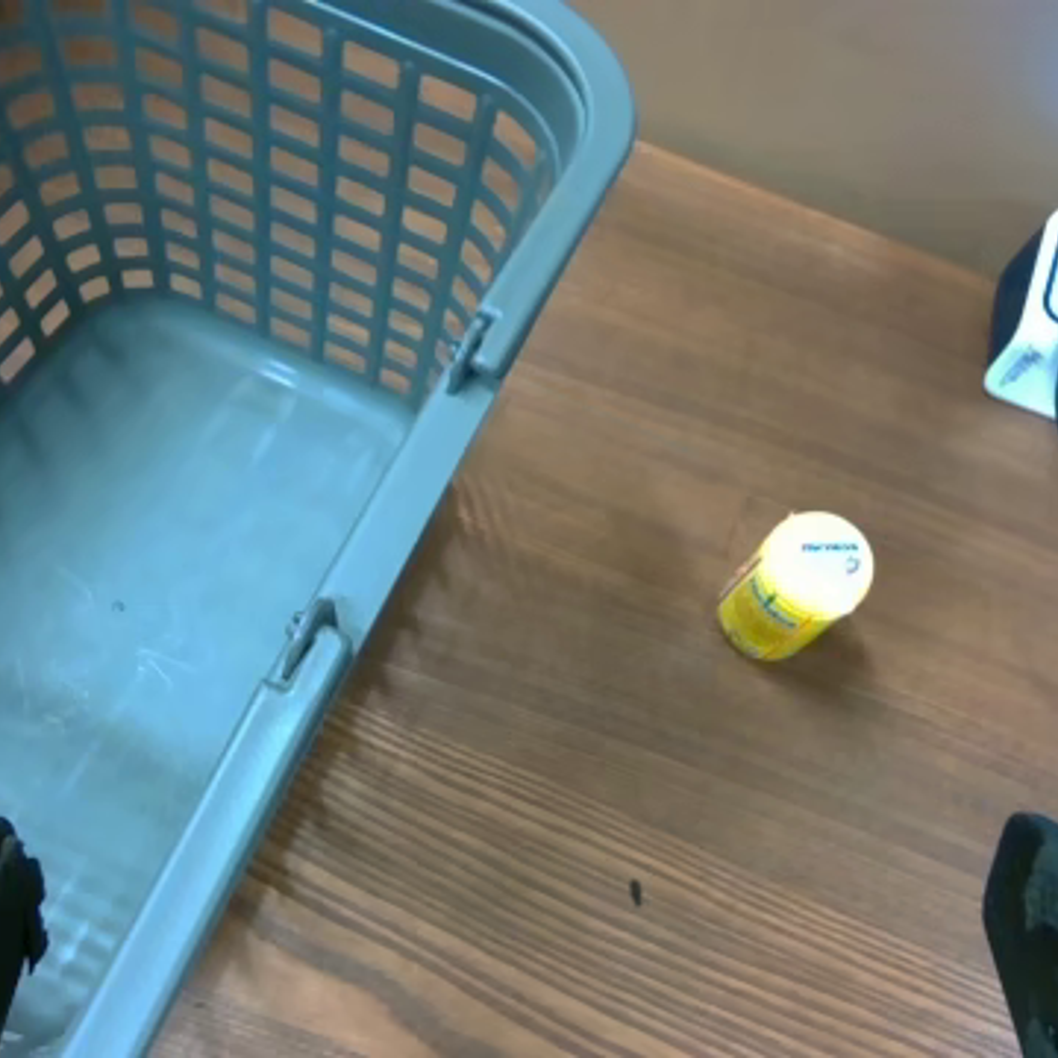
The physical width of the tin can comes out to 5.2 cm.
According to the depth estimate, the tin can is 48.6 cm from the camera.
